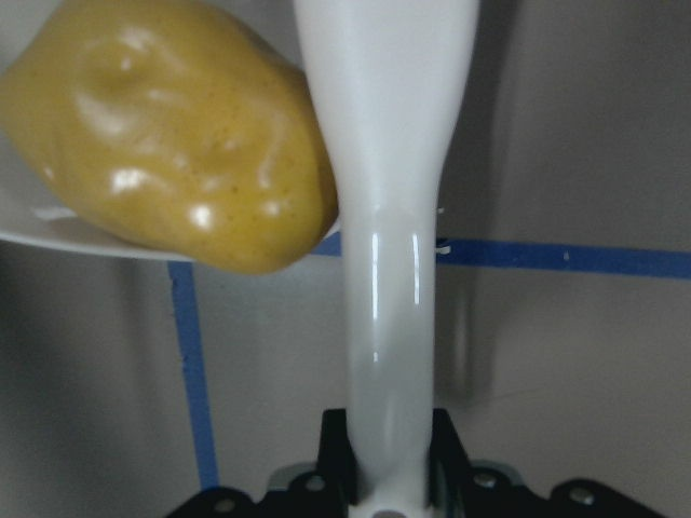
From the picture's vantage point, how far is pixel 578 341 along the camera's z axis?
0.18m

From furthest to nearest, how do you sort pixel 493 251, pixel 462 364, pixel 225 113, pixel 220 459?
pixel 220 459
pixel 462 364
pixel 493 251
pixel 225 113

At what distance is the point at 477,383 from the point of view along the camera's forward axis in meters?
0.20

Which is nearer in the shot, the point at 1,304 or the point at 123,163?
the point at 123,163

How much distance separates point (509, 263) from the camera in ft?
0.58

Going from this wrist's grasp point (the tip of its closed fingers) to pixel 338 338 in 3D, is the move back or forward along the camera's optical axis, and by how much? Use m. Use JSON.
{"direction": "forward", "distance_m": 0.037}

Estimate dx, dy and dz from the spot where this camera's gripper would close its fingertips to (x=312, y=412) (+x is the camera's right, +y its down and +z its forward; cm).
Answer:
(-2.7, 0.7, 5.5)

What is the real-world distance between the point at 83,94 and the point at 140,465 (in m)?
0.19

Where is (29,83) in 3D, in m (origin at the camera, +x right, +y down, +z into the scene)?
(-0.075, -0.042, 0.118)

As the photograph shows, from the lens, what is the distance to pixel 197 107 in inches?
4.51

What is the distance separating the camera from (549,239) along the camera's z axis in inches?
6.70

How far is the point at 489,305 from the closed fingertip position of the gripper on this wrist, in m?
0.06

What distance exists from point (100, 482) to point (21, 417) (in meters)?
0.05

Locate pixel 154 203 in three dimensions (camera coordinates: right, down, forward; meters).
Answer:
(-0.046, -0.014, 0.119)

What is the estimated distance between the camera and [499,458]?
0.21 meters

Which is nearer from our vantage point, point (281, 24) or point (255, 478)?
point (281, 24)

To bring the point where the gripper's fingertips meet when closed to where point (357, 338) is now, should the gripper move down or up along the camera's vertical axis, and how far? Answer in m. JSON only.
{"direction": "up", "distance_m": 0.038}

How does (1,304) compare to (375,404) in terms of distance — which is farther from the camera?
(1,304)

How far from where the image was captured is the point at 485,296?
182 mm

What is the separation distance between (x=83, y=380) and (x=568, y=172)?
21.6cm

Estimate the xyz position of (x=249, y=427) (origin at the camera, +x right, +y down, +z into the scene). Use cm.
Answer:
(-4.3, 7.4, 22.3)

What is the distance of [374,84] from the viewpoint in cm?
11.2

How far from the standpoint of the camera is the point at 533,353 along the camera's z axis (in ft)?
0.62

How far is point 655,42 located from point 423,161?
82 mm

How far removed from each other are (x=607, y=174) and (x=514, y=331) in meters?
0.06

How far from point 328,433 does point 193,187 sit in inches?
3.02

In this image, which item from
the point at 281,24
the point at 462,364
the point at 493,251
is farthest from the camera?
the point at 462,364
